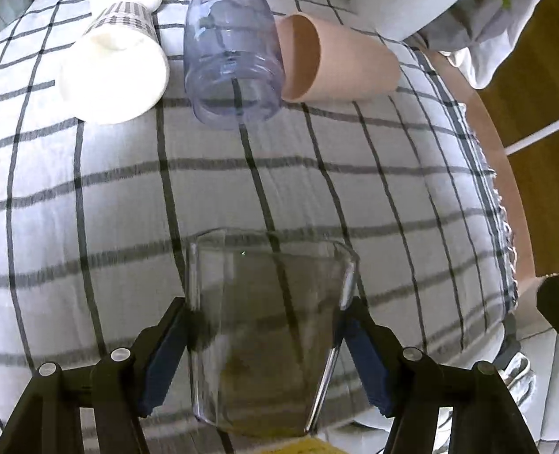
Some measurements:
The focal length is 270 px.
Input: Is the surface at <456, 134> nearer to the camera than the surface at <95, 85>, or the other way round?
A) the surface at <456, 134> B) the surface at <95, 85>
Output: B
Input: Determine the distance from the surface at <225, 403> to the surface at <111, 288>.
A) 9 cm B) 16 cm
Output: A
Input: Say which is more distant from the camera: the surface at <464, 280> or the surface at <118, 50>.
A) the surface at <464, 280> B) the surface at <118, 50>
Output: A
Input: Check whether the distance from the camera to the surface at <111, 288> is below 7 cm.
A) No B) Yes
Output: A
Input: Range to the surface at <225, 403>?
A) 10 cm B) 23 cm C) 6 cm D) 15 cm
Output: A
